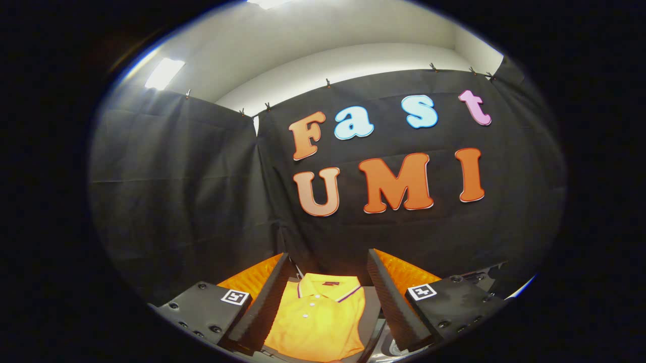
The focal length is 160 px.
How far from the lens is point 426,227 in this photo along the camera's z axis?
738 mm

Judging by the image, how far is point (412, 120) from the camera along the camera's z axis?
0.765m

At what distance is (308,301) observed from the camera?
0.315 meters

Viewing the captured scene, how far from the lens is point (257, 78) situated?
1.380m

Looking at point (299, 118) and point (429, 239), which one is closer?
point (429, 239)

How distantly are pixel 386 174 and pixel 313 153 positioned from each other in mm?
470

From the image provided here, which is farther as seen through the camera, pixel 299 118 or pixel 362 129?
pixel 299 118

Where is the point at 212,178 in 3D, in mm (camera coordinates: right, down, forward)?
(-629, -38, 727)

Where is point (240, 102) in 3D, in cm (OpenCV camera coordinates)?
(-98.2, -107.1, 141.4)

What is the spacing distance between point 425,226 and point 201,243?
1196mm

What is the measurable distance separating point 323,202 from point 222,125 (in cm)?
86.3

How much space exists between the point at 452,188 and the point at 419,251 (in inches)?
17.60

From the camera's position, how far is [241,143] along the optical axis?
0.957 m

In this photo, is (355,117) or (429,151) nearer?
(429,151)

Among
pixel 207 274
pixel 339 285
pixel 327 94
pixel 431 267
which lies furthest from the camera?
pixel 327 94

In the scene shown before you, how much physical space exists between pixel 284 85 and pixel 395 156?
4.392 ft

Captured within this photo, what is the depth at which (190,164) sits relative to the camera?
600 mm

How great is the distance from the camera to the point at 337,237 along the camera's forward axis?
970 millimetres

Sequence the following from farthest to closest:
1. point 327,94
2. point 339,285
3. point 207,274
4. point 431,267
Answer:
point 327,94 > point 431,267 > point 207,274 > point 339,285

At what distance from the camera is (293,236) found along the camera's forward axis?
1097 mm

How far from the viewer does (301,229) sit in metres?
1.092

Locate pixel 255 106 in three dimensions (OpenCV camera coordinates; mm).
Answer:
(-703, -872, 1288)

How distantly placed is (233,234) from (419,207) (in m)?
1.044
